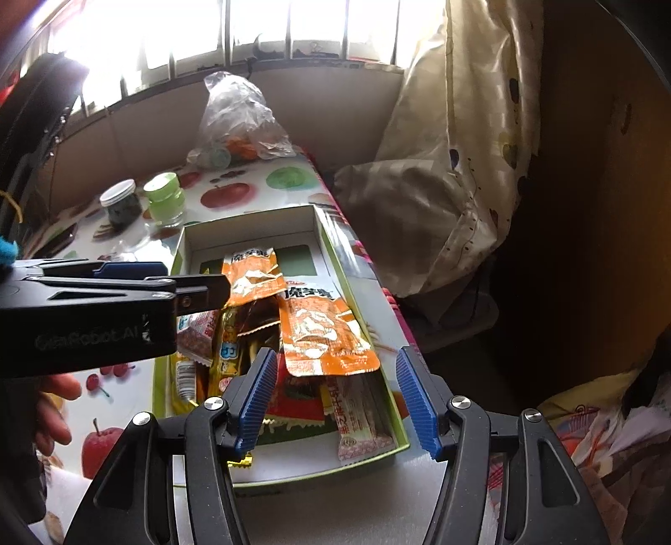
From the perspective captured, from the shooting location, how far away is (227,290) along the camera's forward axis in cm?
13.3

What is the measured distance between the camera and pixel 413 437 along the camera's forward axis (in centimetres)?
14.7

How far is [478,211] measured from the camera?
17.65 inches

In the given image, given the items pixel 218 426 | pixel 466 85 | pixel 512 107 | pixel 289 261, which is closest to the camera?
pixel 218 426

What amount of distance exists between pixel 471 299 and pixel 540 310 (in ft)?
0.854

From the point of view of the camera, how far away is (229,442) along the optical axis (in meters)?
0.062

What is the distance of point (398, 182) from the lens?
0.519 meters

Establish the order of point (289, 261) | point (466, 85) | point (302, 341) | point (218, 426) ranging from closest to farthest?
point (218, 426) < point (302, 341) < point (289, 261) < point (466, 85)

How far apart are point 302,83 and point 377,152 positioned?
10.39 inches

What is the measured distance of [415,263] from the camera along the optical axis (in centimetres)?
53.5

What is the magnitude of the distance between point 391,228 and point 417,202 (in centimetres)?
8.3

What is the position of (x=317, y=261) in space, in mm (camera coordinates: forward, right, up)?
(256, -17, 24)

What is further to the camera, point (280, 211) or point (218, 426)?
point (280, 211)

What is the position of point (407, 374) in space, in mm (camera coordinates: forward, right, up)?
(98, 30, -36)

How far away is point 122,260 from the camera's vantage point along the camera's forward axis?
0.844 feet

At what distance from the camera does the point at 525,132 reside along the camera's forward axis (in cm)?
33.5

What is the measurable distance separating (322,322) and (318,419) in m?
0.062

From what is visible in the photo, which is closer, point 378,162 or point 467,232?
point 467,232

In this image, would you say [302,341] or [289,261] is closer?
[302,341]

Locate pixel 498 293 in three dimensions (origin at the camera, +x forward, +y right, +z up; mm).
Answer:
(666, 493, -23)

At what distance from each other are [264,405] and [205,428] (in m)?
0.032

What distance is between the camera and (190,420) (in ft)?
0.209

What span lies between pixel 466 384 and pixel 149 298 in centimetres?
85.2
